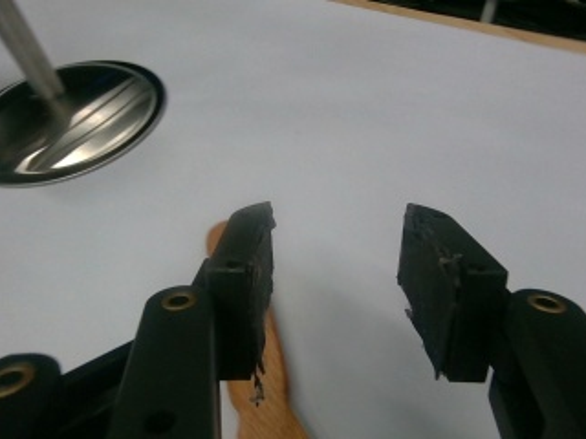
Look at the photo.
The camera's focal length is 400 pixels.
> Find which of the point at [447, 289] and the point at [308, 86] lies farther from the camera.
The point at [308, 86]
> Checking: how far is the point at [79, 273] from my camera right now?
About 0.204 m
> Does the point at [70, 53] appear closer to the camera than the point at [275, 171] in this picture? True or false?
False
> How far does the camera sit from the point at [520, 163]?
About 0.236 m
